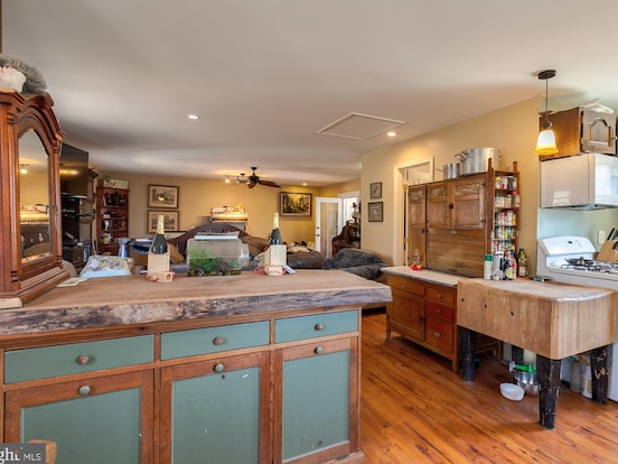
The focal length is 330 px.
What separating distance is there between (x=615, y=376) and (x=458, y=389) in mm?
1089

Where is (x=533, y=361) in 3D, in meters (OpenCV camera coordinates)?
(1.94, 1.12, 2.72)

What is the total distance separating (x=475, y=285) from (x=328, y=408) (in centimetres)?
155

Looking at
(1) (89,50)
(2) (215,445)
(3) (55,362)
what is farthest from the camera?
(1) (89,50)

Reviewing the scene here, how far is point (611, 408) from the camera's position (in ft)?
7.20

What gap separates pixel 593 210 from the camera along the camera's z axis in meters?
3.03

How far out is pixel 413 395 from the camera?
246 cm

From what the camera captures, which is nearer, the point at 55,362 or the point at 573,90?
the point at 55,362

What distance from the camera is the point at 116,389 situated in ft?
4.24

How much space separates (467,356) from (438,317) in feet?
1.28

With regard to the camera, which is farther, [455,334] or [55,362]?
[455,334]

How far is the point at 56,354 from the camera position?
1.21m

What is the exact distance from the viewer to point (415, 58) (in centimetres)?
218

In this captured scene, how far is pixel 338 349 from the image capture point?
163 cm

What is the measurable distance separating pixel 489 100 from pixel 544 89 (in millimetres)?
415

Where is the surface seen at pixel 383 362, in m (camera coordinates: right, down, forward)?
(0.70, 1.22, 3.04)

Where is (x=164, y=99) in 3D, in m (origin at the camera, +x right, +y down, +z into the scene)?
(-1.33, -1.23, 3.09)

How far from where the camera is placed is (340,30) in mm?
1892

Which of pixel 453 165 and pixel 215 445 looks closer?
pixel 215 445

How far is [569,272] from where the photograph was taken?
2455mm

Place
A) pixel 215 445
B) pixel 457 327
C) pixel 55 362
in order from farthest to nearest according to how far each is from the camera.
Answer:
pixel 457 327
pixel 215 445
pixel 55 362

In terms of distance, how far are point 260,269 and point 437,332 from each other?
184cm

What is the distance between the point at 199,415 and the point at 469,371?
2171 mm
